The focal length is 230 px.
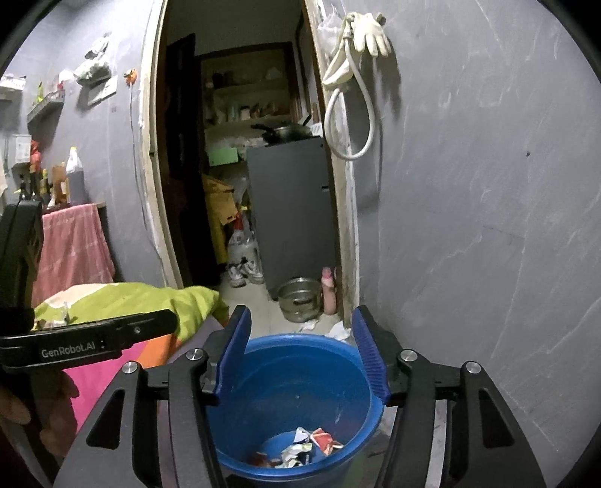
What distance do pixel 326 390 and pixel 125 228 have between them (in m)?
0.871

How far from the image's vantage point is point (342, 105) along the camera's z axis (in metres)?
0.700

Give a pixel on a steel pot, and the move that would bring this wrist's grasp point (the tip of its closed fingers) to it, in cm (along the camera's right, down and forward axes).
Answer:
(300, 298), offset (1.2, 19.5, 96.5)

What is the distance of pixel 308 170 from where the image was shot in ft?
3.704

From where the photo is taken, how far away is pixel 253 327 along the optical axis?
1083mm

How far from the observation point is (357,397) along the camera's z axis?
1.004 ft

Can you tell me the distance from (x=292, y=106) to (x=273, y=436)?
7.151 feet

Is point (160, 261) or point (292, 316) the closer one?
point (160, 261)

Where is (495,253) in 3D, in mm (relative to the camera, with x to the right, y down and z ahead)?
(372, 8, 316)

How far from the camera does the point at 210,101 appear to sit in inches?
65.44

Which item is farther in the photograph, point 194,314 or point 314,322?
point 314,322

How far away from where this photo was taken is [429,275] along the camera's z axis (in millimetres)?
557

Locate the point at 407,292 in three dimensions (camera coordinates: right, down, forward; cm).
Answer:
(35.7, 13.8, 68.6)

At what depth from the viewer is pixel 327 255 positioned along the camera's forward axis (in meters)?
1.255

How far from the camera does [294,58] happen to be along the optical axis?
5.147 feet

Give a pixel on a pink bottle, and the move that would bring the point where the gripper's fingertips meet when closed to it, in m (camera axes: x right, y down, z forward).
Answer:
(328, 291), offset (0.147, 0.161, 0.961)

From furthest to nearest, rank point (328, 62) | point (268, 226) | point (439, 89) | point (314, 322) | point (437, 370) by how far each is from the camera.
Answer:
1. point (268, 226)
2. point (314, 322)
3. point (328, 62)
4. point (439, 89)
5. point (437, 370)

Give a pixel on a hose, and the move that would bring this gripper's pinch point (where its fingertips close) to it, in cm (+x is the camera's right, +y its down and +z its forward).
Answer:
(372,119), offset (23.7, -45.3, 49.3)

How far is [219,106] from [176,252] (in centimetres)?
156.4

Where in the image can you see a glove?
(370, 33)

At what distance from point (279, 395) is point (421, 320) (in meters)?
0.473
